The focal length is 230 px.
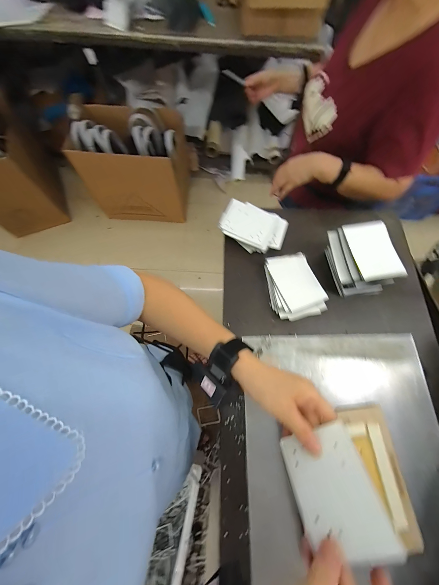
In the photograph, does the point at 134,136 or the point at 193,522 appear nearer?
the point at 193,522

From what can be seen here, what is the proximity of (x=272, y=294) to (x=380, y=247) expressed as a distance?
0.698ft

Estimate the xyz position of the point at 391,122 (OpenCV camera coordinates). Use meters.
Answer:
(0.371, -0.366, 0.490)

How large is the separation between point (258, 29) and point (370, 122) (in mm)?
950

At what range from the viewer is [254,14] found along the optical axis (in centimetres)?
97.9

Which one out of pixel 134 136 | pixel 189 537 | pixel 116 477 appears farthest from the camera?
pixel 134 136

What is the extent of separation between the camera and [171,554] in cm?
94.5

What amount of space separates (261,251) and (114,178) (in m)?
1.21

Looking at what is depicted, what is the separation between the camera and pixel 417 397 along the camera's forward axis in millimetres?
386

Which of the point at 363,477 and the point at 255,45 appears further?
the point at 255,45

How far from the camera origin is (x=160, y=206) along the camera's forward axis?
1511mm

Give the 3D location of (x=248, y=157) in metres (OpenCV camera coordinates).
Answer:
(0.205, -0.967, 1.636)

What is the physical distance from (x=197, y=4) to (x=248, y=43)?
0.868 feet

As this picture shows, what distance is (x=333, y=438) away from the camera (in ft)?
0.88

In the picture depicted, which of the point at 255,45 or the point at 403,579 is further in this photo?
the point at 255,45

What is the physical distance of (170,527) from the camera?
99.2 centimetres

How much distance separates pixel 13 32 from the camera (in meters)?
1.04

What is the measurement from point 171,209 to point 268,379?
1.48 meters

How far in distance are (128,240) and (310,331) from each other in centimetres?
163.8

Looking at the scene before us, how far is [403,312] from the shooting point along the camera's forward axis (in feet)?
1.52

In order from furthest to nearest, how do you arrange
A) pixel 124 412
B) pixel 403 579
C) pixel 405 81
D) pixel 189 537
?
pixel 189 537 → pixel 405 81 → pixel 403 579 → pixel 124 412

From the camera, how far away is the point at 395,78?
0.45 metres

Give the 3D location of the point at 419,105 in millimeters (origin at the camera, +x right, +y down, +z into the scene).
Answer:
(400, -374, 456)
